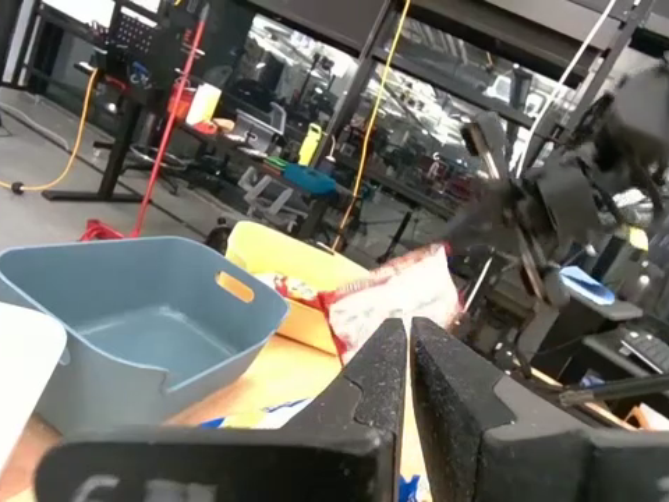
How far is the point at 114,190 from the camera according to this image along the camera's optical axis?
9.704 ft

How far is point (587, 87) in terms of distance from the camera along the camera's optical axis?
9.952ft

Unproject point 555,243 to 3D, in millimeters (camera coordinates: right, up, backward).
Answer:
(192, 7, -380)

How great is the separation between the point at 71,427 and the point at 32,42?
431.9 cm

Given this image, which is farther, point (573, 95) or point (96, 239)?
point (573, 95)

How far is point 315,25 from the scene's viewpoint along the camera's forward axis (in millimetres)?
3401

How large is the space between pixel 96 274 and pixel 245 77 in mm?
3554

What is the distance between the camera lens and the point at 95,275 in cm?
39.3

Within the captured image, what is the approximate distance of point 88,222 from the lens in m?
2.44

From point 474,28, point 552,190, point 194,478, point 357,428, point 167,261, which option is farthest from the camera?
point 474,28

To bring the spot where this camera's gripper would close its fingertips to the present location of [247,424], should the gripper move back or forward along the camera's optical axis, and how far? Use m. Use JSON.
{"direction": "forward", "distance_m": 0.269}

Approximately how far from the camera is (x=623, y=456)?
33mm

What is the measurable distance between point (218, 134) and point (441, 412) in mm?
2280

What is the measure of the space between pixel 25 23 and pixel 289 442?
444.7 cm

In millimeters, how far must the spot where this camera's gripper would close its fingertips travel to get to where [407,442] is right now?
394

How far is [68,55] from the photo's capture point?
361.7 cm

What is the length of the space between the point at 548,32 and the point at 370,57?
1247mm

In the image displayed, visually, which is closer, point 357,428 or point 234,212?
point 357,428

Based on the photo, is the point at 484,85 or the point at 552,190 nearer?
the point at 552,190

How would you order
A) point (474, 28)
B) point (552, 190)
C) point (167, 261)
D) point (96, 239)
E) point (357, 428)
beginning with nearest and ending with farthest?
point (357, 428) < point (552, 190) < point (167, 261) < point (96, 239) < point (474, 28)

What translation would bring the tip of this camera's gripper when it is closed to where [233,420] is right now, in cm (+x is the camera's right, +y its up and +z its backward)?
(-9.9, -11.9, -26.5)

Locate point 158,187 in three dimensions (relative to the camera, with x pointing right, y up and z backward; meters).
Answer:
(-1.304, 0.471, -3.437)

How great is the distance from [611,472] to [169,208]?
10.976 feet

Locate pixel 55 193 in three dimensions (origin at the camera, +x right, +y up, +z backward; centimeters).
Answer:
(-150.8, 31.2, -252.5)

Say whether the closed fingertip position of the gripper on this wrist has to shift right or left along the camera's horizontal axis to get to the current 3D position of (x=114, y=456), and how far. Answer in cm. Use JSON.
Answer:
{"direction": "left", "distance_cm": 3.4}

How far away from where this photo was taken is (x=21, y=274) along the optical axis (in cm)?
33.0

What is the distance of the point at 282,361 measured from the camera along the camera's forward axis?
0.49m
